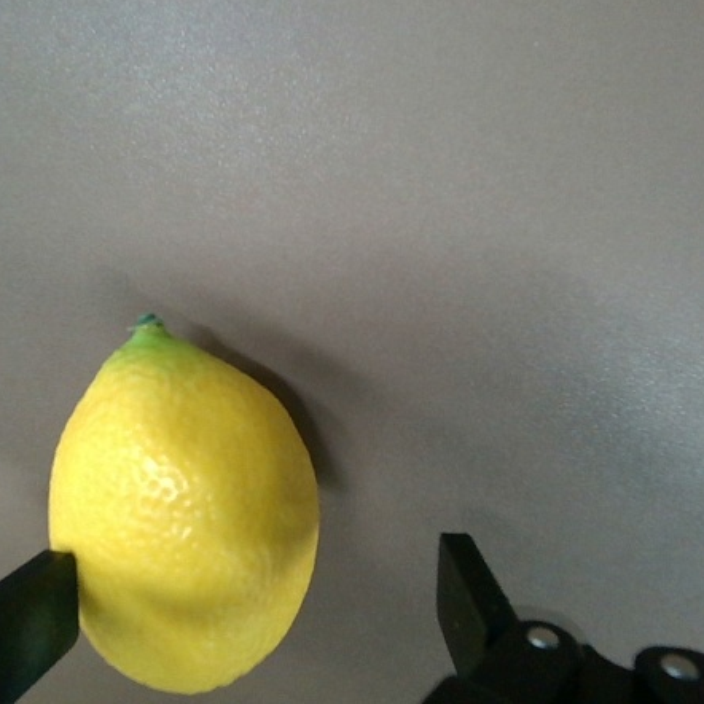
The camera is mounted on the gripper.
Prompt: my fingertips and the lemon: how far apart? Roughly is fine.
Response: 46 millimetres

